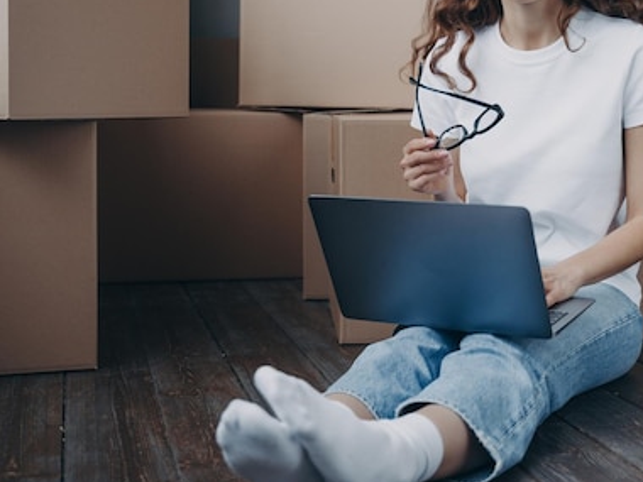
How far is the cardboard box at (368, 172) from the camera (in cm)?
166.9
